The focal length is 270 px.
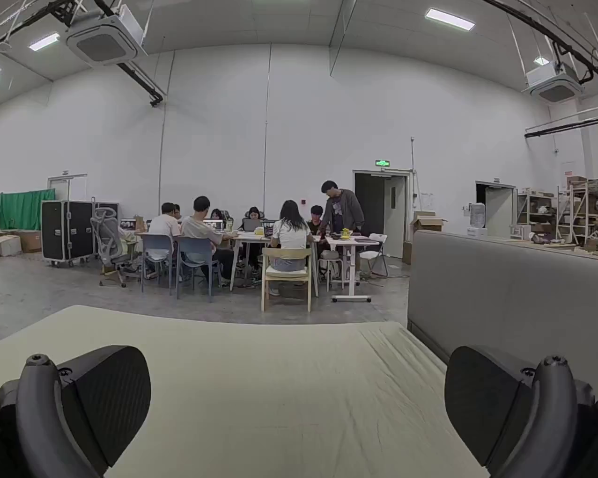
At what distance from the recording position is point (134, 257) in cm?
368.7

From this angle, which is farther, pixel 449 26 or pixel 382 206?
pixel 382 206

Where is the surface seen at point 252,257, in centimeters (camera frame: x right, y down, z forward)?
(-82.0, 31.9, 462.8)

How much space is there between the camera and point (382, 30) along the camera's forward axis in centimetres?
476.1

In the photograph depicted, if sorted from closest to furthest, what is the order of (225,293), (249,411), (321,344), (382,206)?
(249,411), (321,344), (225,293), (382,206)

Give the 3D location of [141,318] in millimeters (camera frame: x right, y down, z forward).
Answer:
(-865, 448, 1273)

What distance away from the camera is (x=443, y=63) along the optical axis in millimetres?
5761

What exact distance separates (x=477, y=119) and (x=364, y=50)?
12.676 ft

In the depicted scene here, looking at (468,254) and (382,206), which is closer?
(468,254)

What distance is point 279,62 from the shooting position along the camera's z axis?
18.488 feet

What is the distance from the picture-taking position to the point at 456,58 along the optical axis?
5355 millimetres

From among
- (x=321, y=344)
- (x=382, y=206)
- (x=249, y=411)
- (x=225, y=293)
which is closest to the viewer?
(x=249, y=411)

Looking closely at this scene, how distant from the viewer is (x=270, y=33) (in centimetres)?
510.9

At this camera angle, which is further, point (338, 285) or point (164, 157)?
point (164, 157)

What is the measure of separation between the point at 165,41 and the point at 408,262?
26.615 feet

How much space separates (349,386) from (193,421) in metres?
0.52

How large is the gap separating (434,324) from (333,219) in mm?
3140

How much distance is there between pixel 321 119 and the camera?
5858 mm

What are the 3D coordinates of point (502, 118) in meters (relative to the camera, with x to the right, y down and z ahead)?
(6.430, -3.681, 6.193)

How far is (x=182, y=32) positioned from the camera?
4682 millimetres

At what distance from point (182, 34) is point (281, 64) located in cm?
261.6

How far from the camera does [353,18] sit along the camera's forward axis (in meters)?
4.44

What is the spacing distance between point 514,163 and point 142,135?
10742 millimetres
